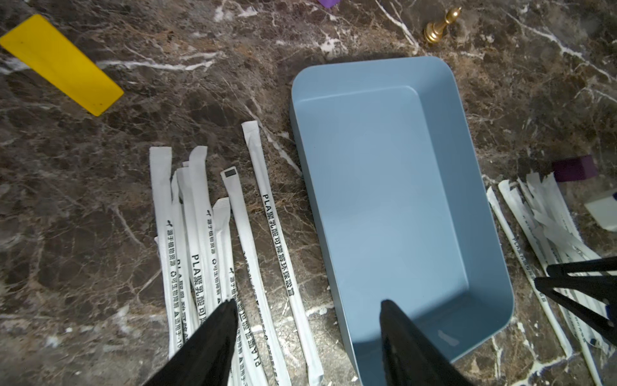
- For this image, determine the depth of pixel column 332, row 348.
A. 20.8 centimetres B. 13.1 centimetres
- A
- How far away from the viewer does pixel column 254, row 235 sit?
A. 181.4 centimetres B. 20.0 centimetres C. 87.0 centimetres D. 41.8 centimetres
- B
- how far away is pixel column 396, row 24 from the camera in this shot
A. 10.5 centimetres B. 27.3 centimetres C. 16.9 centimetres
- B
